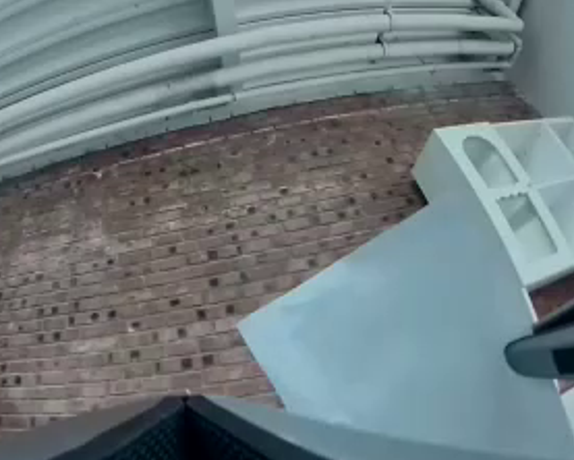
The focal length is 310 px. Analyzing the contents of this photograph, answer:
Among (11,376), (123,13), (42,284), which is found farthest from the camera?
(123,13)

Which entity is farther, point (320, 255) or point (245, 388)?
point (320, 255)

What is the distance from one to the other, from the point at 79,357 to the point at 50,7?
1.69 meters

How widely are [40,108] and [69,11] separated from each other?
552mm

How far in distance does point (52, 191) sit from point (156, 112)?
709mm

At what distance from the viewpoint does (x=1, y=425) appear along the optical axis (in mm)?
756

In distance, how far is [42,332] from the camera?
975mm

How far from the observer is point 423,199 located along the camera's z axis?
1.42m

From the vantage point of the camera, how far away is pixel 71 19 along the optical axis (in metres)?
1.13

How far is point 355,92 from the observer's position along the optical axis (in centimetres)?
175.6

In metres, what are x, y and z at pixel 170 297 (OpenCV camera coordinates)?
(-0.431, 0.263, 1.118)

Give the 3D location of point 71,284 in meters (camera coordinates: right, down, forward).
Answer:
(-0.895, 0.242, 1.092)

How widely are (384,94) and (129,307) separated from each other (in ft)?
5.67

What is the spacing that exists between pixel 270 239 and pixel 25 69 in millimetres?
1624

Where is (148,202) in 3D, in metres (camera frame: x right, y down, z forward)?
(-0.623, -0.133, 1.322)

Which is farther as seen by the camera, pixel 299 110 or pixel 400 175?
pixel 299 110

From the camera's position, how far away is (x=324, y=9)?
5.022 ft

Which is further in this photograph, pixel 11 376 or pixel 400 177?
pixel 400 177

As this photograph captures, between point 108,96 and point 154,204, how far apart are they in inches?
23.60

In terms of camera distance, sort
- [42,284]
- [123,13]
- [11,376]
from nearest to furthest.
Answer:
[11,376] → [42,284] → [123,13]

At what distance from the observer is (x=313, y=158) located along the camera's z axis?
1.50m

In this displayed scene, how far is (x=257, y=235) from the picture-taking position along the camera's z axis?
1.28 m

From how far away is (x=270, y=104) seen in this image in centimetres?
165.3
